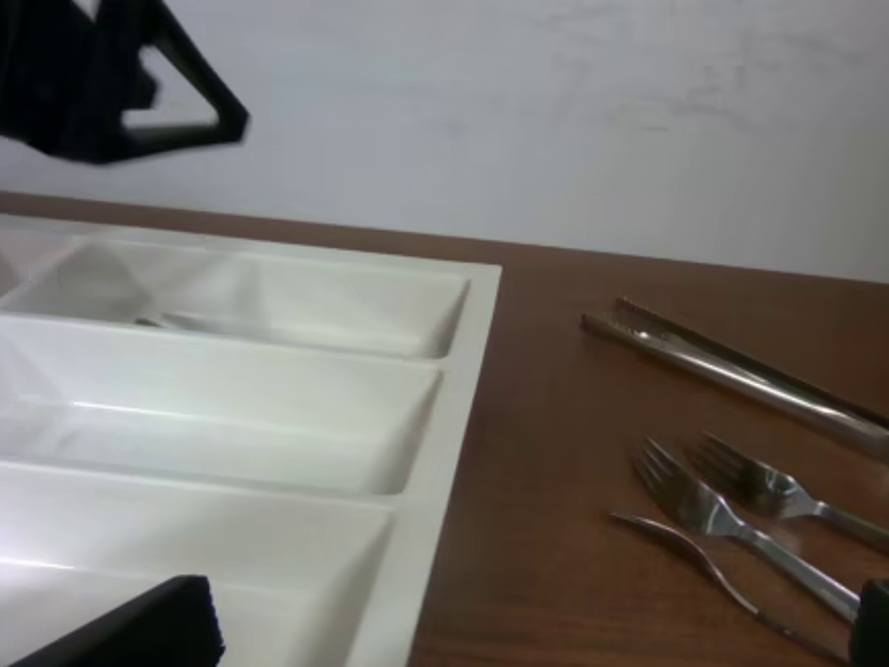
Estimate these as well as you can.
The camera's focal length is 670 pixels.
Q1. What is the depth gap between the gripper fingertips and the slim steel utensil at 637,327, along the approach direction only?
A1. It's 38 centimetres.

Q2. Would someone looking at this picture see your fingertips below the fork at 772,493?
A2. Yes.

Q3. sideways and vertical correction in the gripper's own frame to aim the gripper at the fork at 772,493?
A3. The in-plane displacement from the gripper axis to the fork at 772,493 amounts to 12 centimetres to the right and 13 centimetres down.

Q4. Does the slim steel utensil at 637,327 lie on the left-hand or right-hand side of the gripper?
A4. Should be right.

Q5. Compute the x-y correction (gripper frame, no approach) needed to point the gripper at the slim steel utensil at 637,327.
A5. It's 8 centimetres to the right and 10 centimetres down.

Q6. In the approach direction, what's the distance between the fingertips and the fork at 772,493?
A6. It's 21 centimetres.

